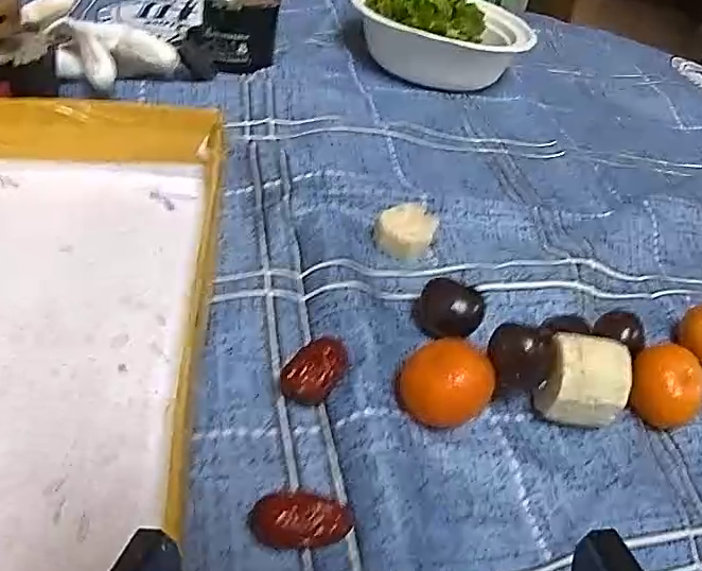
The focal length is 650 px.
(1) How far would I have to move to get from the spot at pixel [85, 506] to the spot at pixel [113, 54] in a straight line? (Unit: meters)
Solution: 0.311 m
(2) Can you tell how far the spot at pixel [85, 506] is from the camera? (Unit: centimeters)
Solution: 19.5 cm
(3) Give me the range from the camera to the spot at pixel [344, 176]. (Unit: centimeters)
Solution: 35.9 cm
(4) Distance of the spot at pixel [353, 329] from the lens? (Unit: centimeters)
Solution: 27.2 cm
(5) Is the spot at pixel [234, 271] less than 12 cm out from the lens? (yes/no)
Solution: no
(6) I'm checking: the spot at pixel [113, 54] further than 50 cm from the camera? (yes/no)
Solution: no
